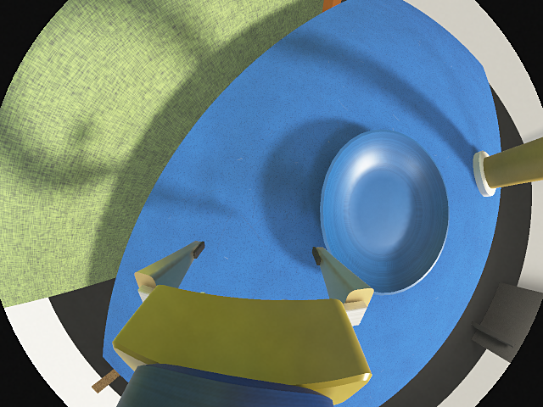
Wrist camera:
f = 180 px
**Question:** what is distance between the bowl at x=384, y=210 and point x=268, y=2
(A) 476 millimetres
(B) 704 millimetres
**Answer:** B

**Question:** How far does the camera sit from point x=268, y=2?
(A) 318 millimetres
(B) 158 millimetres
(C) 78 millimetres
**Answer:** A

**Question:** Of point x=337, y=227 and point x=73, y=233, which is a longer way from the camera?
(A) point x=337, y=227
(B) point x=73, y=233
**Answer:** B

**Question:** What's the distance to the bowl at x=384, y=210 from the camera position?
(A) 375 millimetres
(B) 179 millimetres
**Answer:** B

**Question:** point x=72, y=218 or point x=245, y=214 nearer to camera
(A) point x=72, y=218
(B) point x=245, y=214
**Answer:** B

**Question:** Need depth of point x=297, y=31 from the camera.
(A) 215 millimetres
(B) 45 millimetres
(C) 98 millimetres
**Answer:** A

